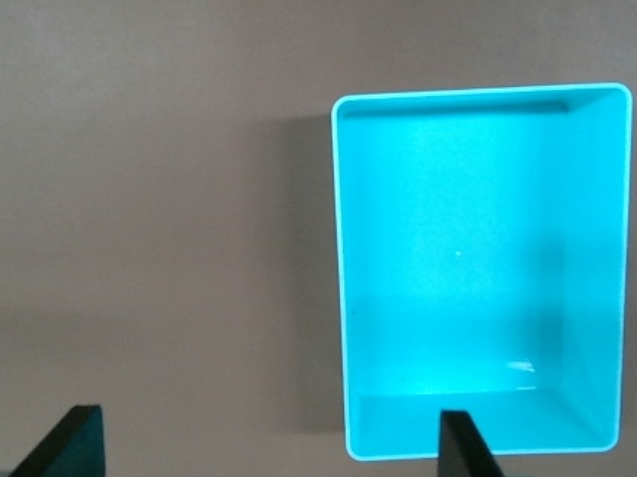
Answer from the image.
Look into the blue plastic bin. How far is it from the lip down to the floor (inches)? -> 3.8
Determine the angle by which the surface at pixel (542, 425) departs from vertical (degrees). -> 3
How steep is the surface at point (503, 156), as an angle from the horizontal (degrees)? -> 0
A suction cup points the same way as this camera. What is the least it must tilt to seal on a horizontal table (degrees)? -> 11
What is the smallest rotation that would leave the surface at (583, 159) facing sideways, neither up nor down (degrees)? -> 4
